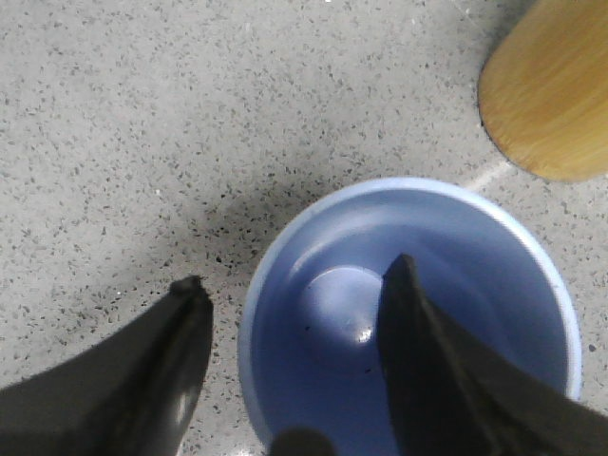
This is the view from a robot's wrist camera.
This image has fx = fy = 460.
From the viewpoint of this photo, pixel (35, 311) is 205 mm away.
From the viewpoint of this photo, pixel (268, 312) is 122 mm away.
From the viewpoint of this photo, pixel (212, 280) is 209 mm away.
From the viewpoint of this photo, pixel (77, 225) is 213 mm away.
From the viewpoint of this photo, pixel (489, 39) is 237 mm away.
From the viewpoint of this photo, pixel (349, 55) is 233 mm away.
